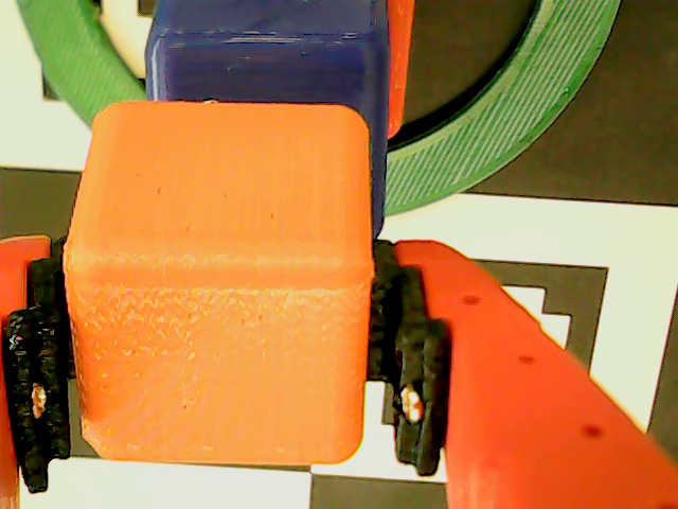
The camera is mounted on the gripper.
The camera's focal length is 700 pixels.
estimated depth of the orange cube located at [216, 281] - 10.3 cm
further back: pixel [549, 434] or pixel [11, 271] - pixel [11, 271]
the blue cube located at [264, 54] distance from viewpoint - 13.5 cm
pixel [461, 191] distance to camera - 21.7 cm
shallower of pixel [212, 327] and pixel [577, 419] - pixel [577, 419]
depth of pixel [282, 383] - 11.0 cm
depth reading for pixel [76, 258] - 10.1 cm
